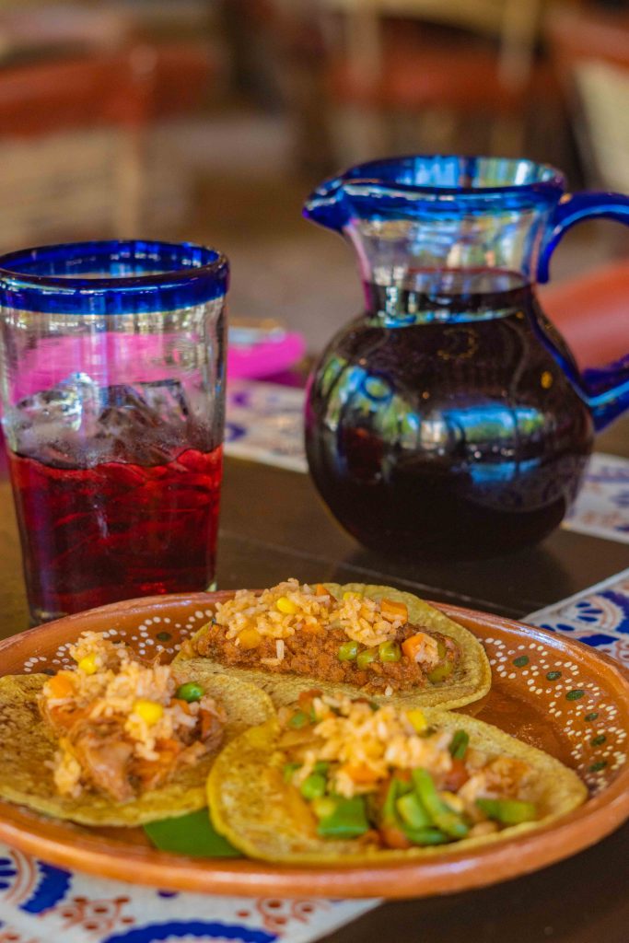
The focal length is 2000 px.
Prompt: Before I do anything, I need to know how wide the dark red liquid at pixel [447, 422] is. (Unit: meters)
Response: 0.128 m

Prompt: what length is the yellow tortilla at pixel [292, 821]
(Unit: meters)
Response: 0.124 m

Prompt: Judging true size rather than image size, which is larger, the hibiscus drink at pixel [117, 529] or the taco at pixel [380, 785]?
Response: The taco

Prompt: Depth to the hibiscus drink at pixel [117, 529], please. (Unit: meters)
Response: 0.823 m

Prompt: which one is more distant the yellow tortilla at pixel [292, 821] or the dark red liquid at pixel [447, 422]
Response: The dark red liquid

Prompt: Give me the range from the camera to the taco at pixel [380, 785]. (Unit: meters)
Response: 0.659 m

